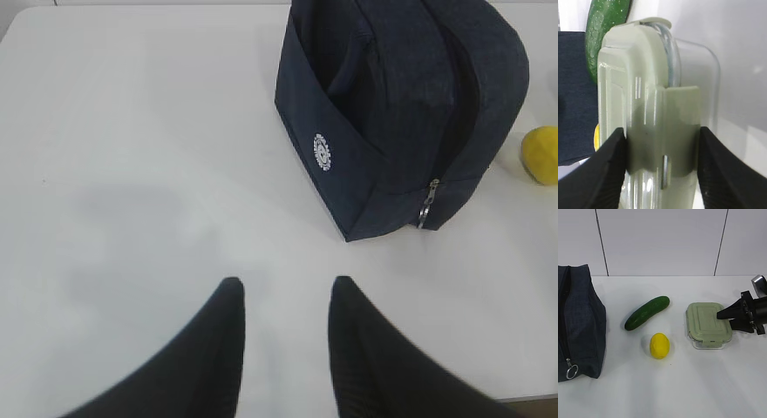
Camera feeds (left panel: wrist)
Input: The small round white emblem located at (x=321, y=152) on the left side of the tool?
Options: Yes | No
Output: No
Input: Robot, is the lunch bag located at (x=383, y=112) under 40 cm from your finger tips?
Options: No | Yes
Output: Yes
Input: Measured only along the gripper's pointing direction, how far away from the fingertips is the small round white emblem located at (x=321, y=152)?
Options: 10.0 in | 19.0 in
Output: 10.0 in
